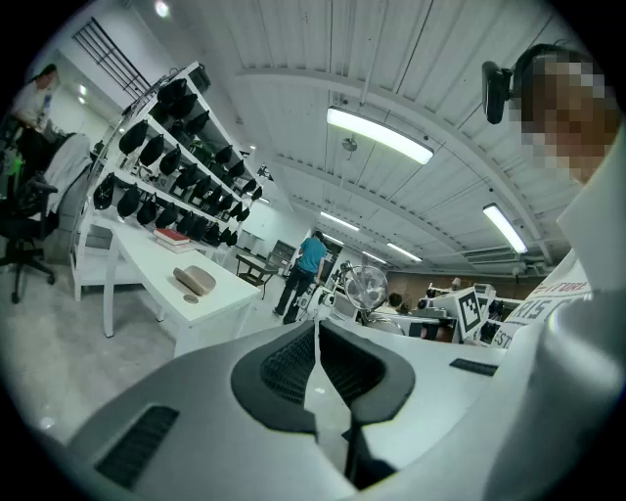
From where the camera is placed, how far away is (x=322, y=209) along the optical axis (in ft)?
15.63

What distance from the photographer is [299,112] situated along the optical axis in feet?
5.47

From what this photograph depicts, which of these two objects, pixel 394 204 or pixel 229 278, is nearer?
pixel 229 278

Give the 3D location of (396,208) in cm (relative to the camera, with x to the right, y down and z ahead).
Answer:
(172.7, -84.6, 280.0)

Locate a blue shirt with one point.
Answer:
(309, 257)

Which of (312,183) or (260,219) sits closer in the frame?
(312,183)

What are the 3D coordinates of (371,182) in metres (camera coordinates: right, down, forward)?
(1.088, -1.274, 2.570)

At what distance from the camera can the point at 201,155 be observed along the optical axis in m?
1.16

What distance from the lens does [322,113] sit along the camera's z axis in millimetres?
1567

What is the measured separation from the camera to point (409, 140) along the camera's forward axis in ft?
3.60

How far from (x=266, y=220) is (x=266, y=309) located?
3.06 meters

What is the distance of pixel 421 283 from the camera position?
438.2 centimetres

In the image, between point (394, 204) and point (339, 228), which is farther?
point (339, 228)

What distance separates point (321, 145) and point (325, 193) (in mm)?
1689

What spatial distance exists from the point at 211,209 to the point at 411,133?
2665mm

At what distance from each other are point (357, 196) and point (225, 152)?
244.7 centimetres

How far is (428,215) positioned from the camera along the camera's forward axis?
2532 millimetres

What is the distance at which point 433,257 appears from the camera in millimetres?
4059
